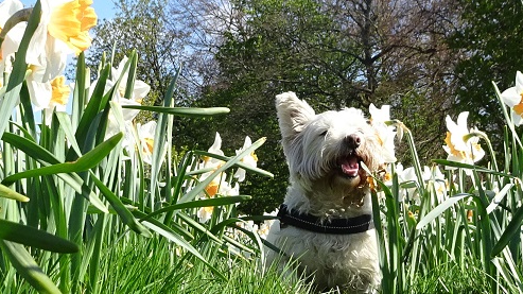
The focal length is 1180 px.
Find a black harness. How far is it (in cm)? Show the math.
Pixel: (323, 223)
Edges: (277, 219), (372, 226)
Size in the image = √((372 - 277)² + (226 - 219)²) = 95 px
Physical size ≈ 14.8 cm
Distance from the camera = focal length · physical size / size in the image = 1180 · 14.8 / 95 = 183.8 cm
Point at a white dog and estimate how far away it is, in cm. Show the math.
Pixel: (329, 199)
Edges: (326, 110), (332, 290)
Size in the image = √((332 - 326)² + (290 - 110)²) = 180 px
Physical size ≈ 28.4 cm
Distance from the camera = focal length · physical size / size in the image = 1180 · 28.4 / 180 = 186.2 cm
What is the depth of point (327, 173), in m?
1.883
